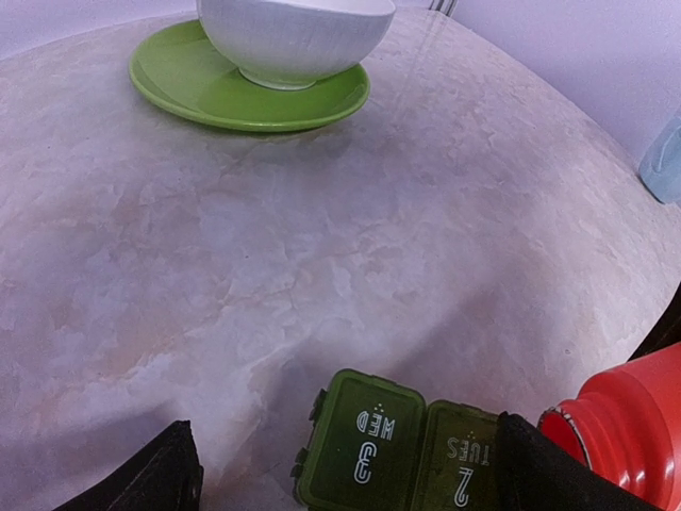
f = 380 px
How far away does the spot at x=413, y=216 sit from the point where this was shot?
184 millimeters
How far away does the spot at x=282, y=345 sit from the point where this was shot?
126 millimeters
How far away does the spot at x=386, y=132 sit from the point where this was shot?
225 millimeters
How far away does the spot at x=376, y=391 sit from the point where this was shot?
100 millimeters
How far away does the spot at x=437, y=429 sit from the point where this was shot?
96 millimeters
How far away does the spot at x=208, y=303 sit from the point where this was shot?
127 millimeters
